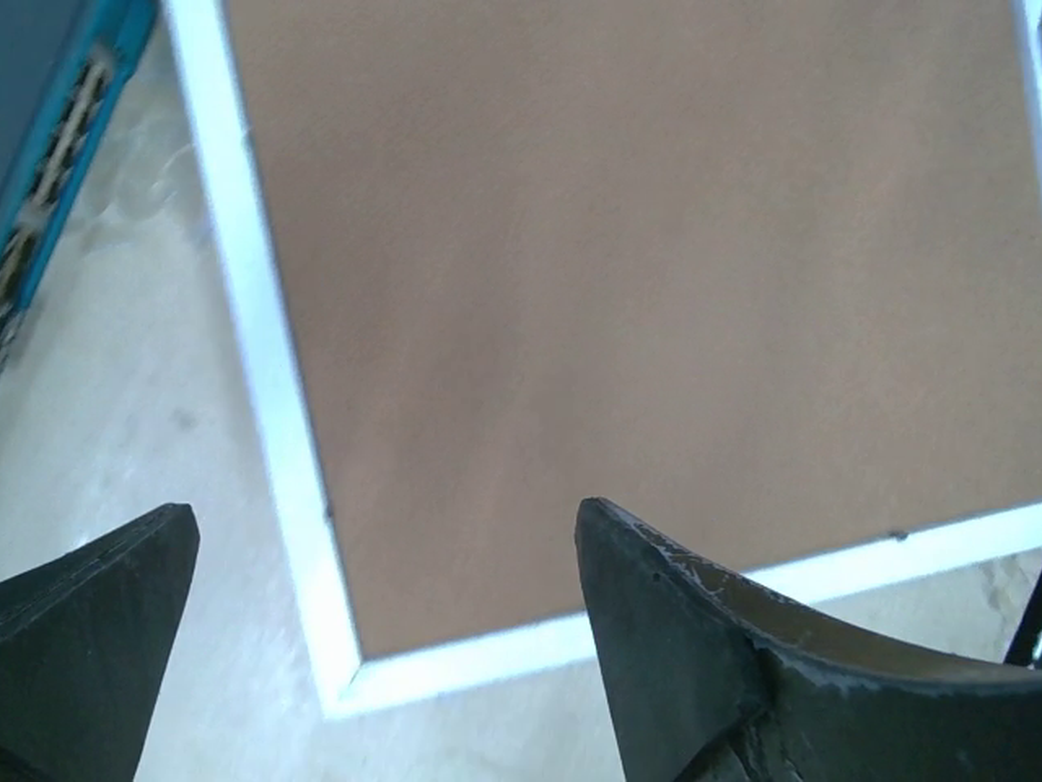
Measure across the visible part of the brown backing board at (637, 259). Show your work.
Physical span ≈ 30.6 cm
Opposite edges: (293, 330), (1036, 177)
Apparent span = √((1036 − 293)² + (330 − 177)²) = 759 px
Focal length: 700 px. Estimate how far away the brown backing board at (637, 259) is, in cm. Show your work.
Distance from the camera = focal length × physical span / apparent span = 700 × 30.6 / 759 = 28.2 cm
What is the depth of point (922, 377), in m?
0.28
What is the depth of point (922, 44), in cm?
28.1
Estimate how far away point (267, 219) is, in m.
0.27
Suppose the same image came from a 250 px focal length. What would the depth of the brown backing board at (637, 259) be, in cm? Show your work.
Distance from the camera = focal length × physical span / apparent span = 250 × 30.6 / 759 = 10.1 cm
